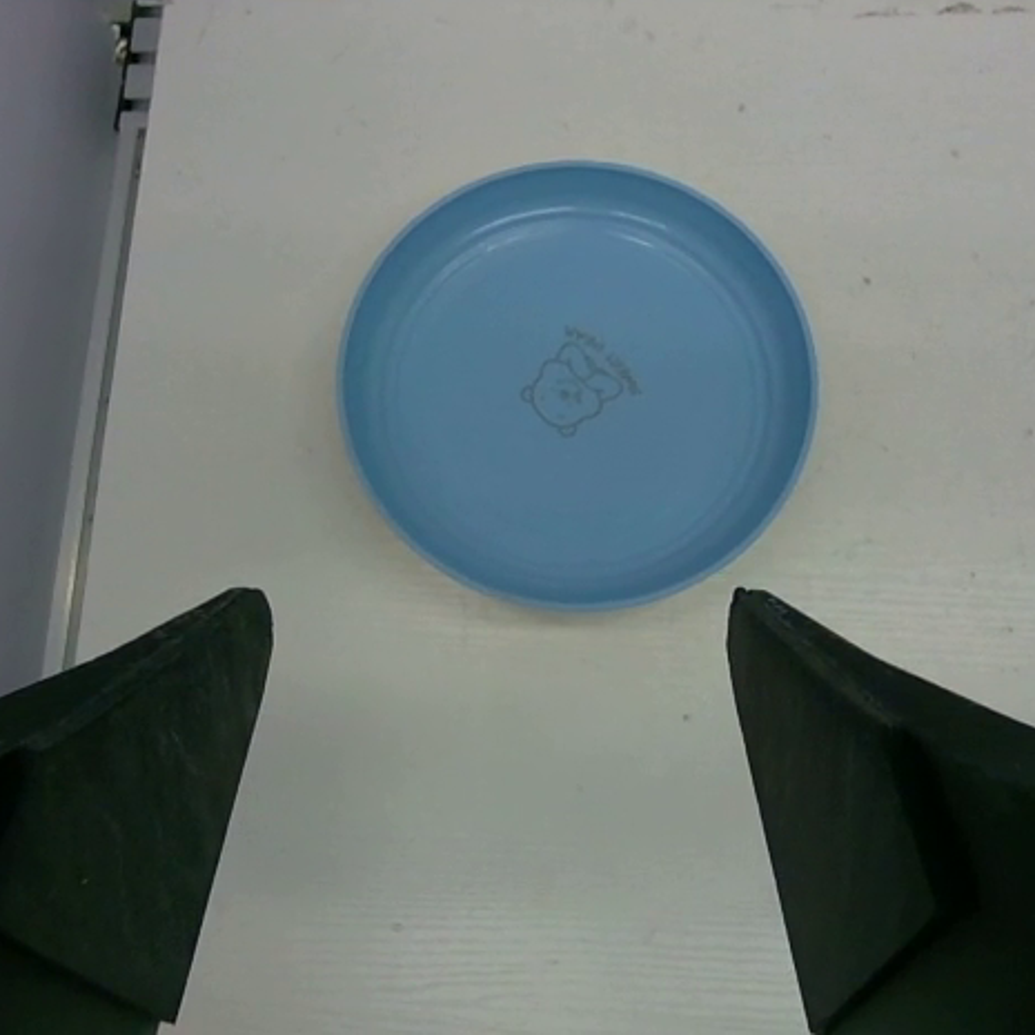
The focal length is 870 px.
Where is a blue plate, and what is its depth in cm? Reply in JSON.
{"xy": [579, 388], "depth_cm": 39.3}
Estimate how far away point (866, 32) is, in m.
0.433
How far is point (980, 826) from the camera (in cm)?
6.8
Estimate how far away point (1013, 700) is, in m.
0.369
